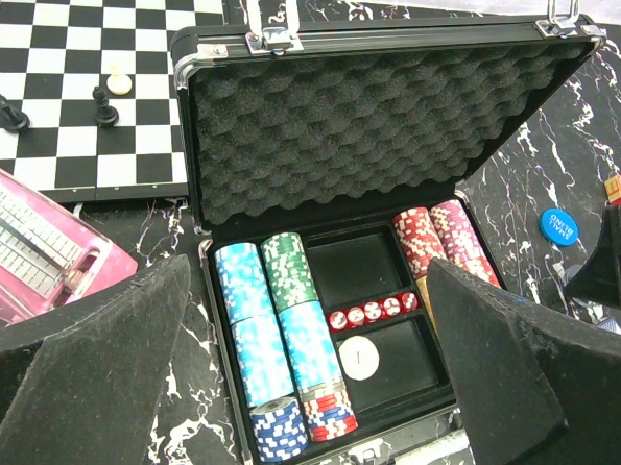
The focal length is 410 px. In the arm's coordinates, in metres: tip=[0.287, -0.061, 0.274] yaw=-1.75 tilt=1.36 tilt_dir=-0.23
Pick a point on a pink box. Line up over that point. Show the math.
Pink box: at (38, 246)
Spot straight below the gripper: (253, 357)
Gap right in the image ≈ -0.151 m
Gap up in the image ≈ 0.053 m
Image right, in the arm's axes = (cos(yaw), sin(yaw)) = (cos(-1.75), sin(-1.75)) = (-0.178, -0.984)
Image up, in the arm's axes = (-sin(yaw), cos(yaw)) = (0.984, -0.178)
Move = gap right · image right + gap up · image up = -0.151 · (-0.178, -0.984) + 0.053 · (0.984, -0.178) = (0.079, 0.139) m
Goal = tip + move = (0.287, -0.061) + (0.079, 0.139) = (0.366, 0.078) m
Distance to move = √(0.079² + 0.139²) = 0.160 m
Lined up already (within 0.02 m)? 0.160 ≥ 0.02, so no
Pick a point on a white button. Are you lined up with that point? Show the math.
White button: at (360, 358)
Spot straight below the gripper: (253, 357)
Gap right in the image ≈ 0.104 m
Gap up in the image ≈ 0.009 m
Image right, in the arm's axes = (cos(yaw), sin(yaw)) = (cos(-1.75), sin(-1.75)) = (-0.178, -0.984)
Image up, in the arm's axes = (-sin(yaw), cos(yaw)) = (0.984, -0.178)
Move = gap right · image right + gap up · image up = 0.104 · (-0.178, -0.984) + 0.009 · (0.984, -0.178) = (-0.010, -0.104) m
Goal = tip + move = (0.287, -0.061) + (-0.010, -0.104) = (0.277, -0.165) m
Distance to move = √((-0.010)² + (-0.104)²) = 0.104 m
Lined up (within 0.02 m)? 0.104 ≥ 0.02, so no
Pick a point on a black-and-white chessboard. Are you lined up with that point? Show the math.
Black-and-white chessboard: at (79, 80)
Spot straight below the gripper: (253, 357)
Gap right in the image ≈ -0.205 m
Gap up in the image ≈ 0.281 m
Image right, in the arm's axes = (cos(yaw), sin(yaw)) = (cos(-1.75), sin(-1.75)) = (-0.178, -0.984)
Image up, in the arm's axes = (-sin(yaw), cos(yaw)) = (0.984, -0.178)
Move = gap right · image right + gap up · image up = -0.205 · (-0.178, -0.984) + 0.281 · (0.984, -0.178) = (0.313, 0.152) m
Goal = tip + move = (0.287, -0.061) + (0.313, 0.152) = (0.600, 0.091) m
Distance to move = √(0.313² + 0.152²) = 0.348 m
Lined up (within 0.02 m)? 0.348 ≥ 0.02, so no
